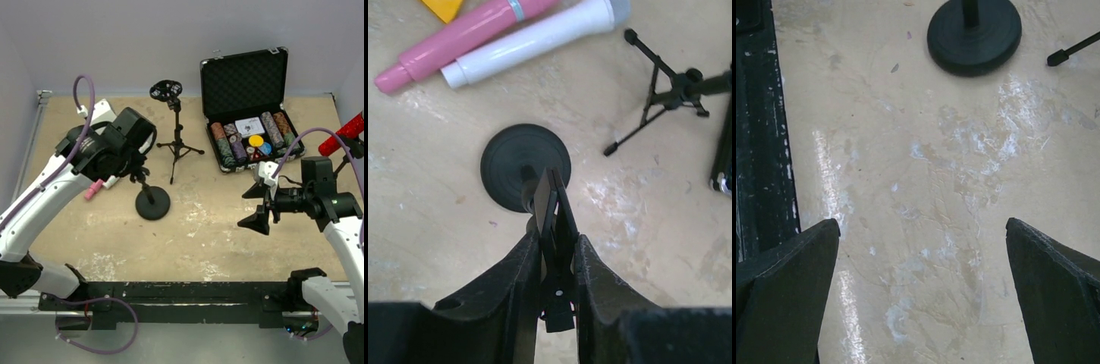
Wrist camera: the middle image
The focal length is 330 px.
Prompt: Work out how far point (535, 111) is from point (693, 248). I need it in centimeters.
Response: They're about 31.3 centimeters apart.

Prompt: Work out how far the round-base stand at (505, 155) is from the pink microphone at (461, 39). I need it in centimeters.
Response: They're about 13.5 centimeters apart.

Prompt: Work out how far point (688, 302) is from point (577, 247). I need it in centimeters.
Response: They're about 45.9 centimeters apart.

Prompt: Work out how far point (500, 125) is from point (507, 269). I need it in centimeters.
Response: They're about 32.6 centimeters apart.

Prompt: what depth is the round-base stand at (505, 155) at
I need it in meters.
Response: Looks like 0.394 meters.

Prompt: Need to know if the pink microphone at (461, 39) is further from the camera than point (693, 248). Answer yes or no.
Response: no

